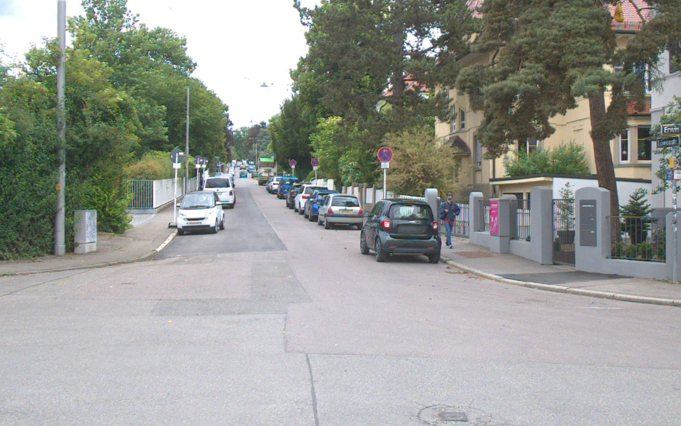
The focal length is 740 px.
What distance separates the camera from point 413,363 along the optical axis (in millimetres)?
7091

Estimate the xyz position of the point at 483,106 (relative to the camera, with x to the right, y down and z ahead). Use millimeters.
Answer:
(3611, -2577, 18687)

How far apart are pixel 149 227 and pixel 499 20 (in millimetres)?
20099

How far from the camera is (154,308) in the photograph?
10807mm

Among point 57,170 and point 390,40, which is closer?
point 57,170

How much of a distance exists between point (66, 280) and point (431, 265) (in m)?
8.65

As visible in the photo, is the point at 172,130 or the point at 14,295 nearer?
the point at 14,295

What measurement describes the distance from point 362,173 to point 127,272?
25.9m

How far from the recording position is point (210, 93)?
69983mm

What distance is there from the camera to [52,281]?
14.3 meters

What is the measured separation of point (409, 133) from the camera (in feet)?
118

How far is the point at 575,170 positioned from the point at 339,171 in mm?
19244

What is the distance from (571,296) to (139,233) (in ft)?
61.9

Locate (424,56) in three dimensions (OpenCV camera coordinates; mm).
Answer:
(4565, -8137, 40132)

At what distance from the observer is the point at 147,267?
60.0ft

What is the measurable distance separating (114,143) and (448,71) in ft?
68.7

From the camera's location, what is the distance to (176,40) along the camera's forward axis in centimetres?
7245

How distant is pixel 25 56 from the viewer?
1907 cm

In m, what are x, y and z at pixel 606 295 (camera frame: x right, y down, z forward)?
(4.71, 1.40, 13.11)

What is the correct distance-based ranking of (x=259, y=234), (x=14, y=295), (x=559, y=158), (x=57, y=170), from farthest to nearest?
(x=559, y=158) > (x=259, y=234) > (x=57, y=170) > (x=14, y=295)

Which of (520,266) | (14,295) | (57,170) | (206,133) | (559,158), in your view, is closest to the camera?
(14,295)

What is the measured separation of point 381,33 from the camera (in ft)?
125

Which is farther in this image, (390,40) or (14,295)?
(390,40)
